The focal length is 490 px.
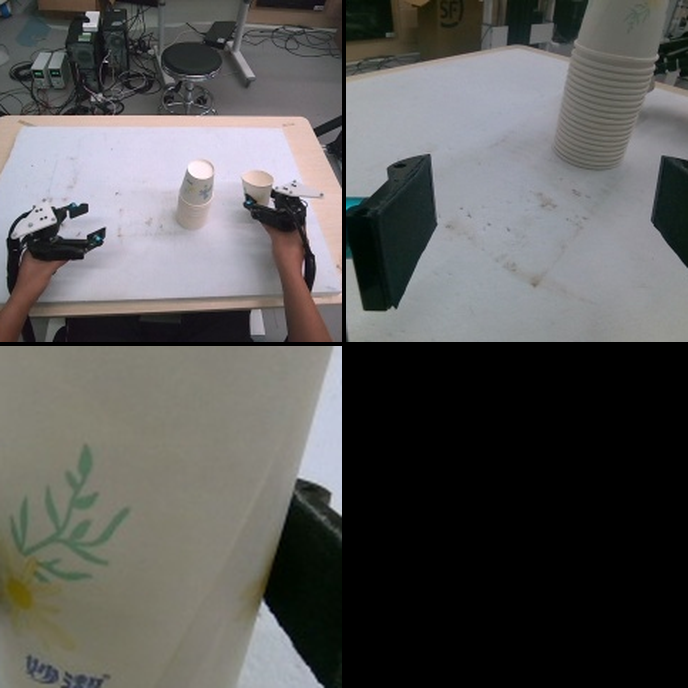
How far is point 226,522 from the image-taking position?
0.245 ft

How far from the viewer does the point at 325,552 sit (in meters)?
0.09

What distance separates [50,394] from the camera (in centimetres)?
6.3

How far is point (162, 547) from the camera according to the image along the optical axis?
0.07 metres

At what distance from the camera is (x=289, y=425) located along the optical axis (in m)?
0.07

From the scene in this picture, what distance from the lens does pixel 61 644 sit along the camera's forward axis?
0.264ft

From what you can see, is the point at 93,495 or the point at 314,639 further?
the point at 314,639

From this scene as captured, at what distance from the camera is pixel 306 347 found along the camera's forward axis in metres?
0.07

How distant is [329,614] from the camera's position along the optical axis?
0.280 ft

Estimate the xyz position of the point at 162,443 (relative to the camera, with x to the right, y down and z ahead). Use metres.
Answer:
(-0.001, -0.010, 0.065)

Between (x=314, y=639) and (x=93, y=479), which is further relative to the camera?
(x=314, y=639)

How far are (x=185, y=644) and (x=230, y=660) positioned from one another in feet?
0.05

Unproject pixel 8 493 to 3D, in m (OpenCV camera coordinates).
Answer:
(-0.025, -0.004, 0.072)

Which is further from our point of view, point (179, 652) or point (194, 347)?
point (179, 652)

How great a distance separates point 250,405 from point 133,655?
0.04 metres

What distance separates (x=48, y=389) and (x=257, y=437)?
0.03 m

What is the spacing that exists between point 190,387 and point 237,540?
0.03 metres

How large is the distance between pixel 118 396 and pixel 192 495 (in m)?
0.02

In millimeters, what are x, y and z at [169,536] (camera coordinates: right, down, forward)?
(0, 3, 72)

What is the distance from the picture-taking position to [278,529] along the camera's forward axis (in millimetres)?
88
